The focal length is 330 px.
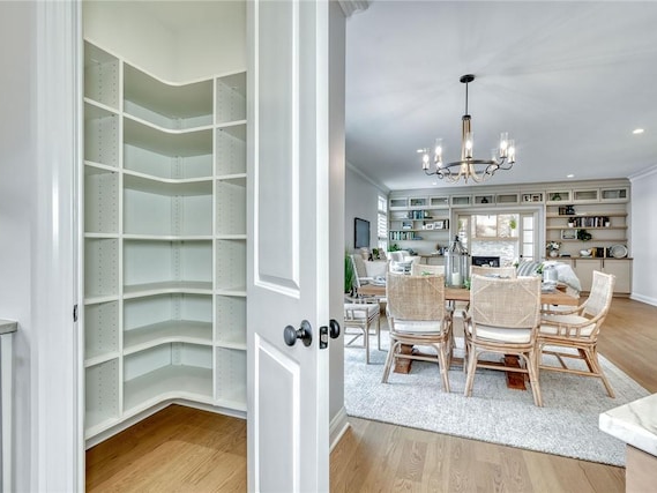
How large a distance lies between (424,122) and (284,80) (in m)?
3.78

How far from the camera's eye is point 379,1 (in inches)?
85.1

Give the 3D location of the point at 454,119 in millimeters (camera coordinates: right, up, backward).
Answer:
(1591, 1597, -4163)

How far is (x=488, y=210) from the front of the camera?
28.5 ft

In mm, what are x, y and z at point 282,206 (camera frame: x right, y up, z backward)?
(-134, 119, -989)

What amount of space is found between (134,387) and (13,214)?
1.31 meters

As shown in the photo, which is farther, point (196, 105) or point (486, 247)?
point (486, 247)

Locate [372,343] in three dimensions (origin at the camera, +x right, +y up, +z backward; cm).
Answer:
(53, -114, -393)

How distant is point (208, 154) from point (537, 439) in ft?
9.12

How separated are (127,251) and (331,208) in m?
1.40

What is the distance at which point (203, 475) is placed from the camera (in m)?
1.65

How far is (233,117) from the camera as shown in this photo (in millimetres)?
2141

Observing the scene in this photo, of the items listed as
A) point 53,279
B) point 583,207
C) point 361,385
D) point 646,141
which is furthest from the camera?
point 583,207

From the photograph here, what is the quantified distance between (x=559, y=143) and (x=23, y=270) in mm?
6275

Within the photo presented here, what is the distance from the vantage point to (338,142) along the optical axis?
205 centimetres

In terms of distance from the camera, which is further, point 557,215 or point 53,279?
point 557,215

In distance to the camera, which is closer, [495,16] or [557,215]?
[495,16]

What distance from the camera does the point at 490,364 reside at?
2863 millimetres

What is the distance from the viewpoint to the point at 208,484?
158 centimetres

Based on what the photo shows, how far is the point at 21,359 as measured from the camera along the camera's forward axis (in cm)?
129

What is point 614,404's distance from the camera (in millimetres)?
2318

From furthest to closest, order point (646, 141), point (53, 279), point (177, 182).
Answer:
point (646, 141), point (177, 182), point (53, 279)

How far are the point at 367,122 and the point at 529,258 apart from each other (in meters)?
6.44
